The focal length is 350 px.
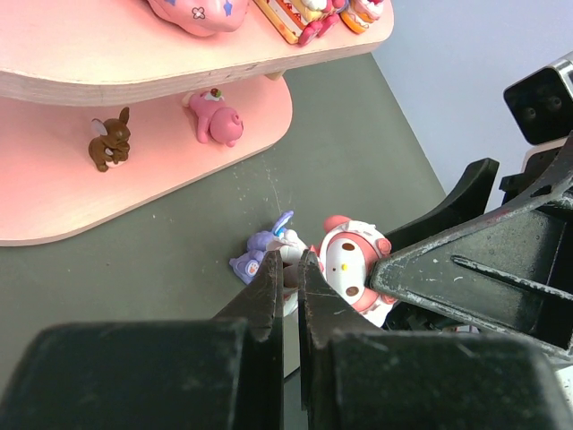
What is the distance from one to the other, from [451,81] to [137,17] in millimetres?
674

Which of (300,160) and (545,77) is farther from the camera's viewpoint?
(300,160)

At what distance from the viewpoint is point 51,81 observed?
119 millimetres

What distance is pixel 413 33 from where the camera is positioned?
70.2 centimetres

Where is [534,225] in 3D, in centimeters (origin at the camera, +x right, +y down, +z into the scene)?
(10.5, 0.4, 14.9)

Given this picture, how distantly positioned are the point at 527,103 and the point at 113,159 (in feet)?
0.967

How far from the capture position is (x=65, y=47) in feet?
0.410

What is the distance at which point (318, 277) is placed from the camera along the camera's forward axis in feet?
0.364

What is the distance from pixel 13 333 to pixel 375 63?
0.720 metres

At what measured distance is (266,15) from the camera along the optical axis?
20.4cm

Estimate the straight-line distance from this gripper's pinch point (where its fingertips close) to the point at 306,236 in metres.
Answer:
0.278

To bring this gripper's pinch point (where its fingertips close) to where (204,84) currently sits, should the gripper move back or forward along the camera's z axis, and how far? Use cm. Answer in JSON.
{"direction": "forward", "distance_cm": 2.4}

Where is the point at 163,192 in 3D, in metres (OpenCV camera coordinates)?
(-0.114, -0.021, 0.310)

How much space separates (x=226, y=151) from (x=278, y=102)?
0.121 meters

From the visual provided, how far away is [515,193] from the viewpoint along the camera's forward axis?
8.09 inches

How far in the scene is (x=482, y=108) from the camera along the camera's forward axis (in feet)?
2.145

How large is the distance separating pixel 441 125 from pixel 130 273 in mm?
652

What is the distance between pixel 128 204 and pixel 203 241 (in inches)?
3.25

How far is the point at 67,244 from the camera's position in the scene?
273mm

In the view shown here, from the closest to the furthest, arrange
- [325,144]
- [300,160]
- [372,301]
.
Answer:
[372,301]
[300,160]
[325,144]

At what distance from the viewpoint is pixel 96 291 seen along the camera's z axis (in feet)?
0.898

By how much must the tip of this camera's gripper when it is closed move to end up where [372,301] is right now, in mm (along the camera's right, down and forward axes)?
(34, 18, 4)

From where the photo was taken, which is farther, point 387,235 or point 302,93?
point 302,93

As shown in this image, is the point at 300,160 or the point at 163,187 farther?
the point at 300,160

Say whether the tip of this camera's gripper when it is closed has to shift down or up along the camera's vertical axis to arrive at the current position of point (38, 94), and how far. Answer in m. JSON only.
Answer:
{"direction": "up", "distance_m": 0.062}

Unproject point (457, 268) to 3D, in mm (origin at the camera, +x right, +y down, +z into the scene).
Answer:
(70, 22, 146)

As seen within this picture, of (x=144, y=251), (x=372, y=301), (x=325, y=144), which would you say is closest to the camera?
(x=372, y=301)
